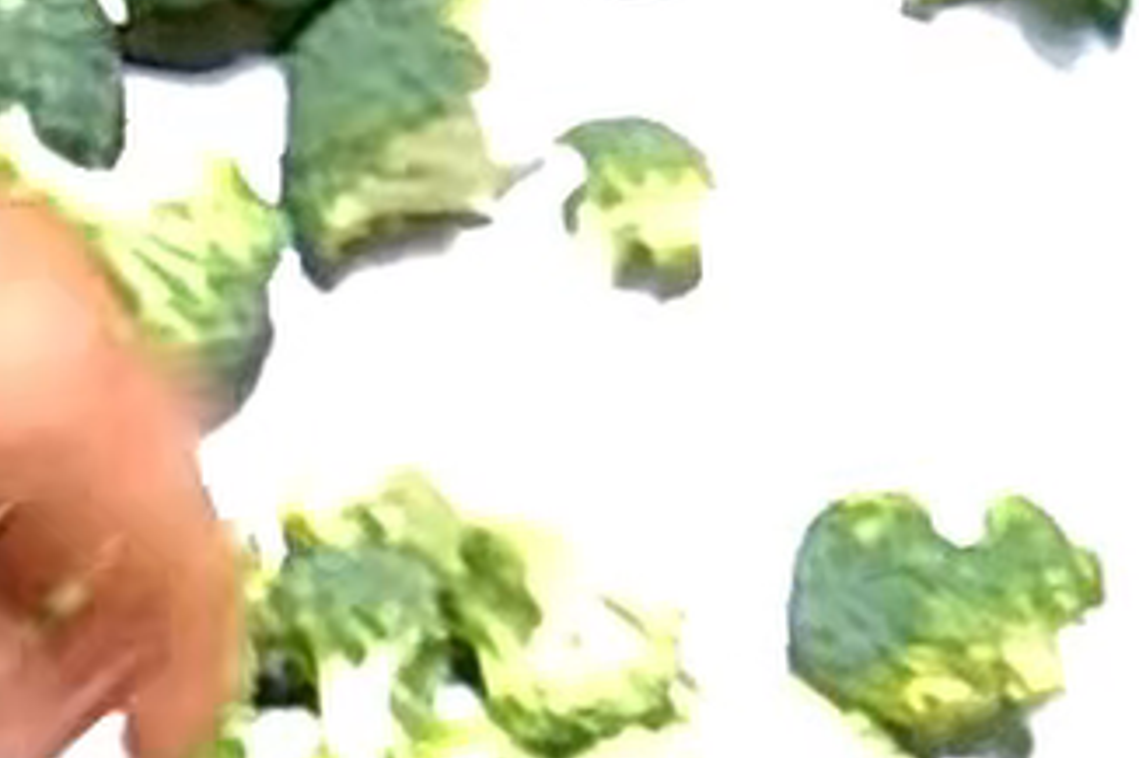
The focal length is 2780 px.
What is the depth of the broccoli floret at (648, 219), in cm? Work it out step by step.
Endpoints: (638, 118), (638, 292)
Real size ~ 3.5 cm
Size in pixels = 292 - 118 = 174 px
Depth = focal length * real size / size in pixels = 2780 * 3.5 / 174 = 55.9 cm
